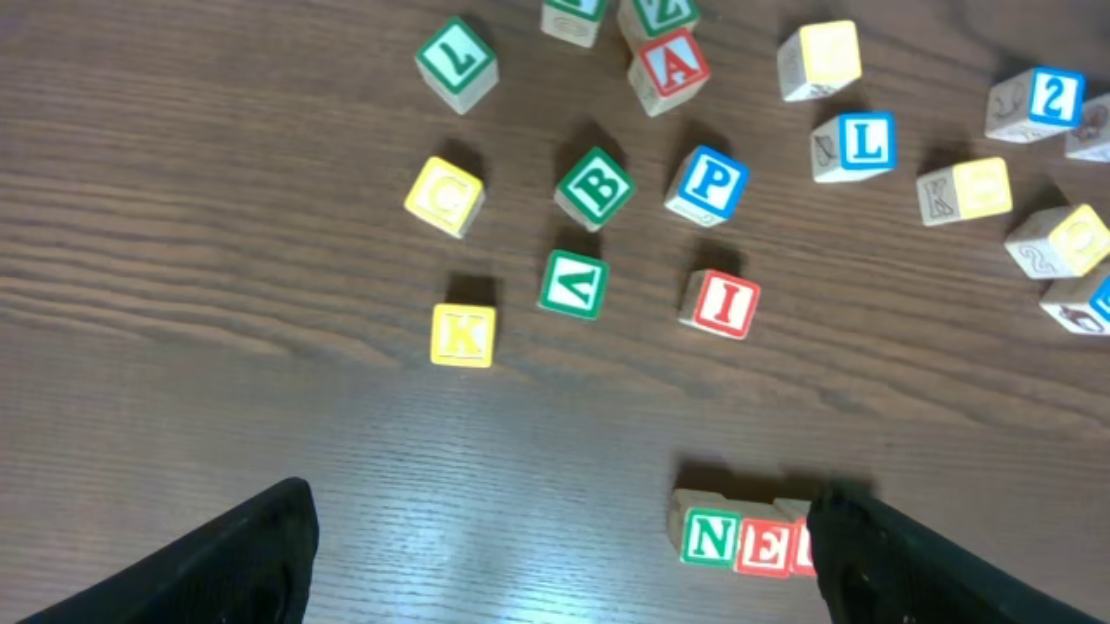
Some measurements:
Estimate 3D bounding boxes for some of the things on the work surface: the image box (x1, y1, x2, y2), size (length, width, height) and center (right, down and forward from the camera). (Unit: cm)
1. green letter block: [416, 17, 498, 114], [3.2, 3.2, 3.0], [-5.1, -12.5, 29.6] cm
2. red letter block: [628, 28, 711, 116], [3.3, 3.2, 3.0], [6.0, -12.6, 30.3] cm
3. red letter block: [680, 270, 760, 340], [3.3, 3.1, 3.0], [8.7, -0.4, 30.6] cm

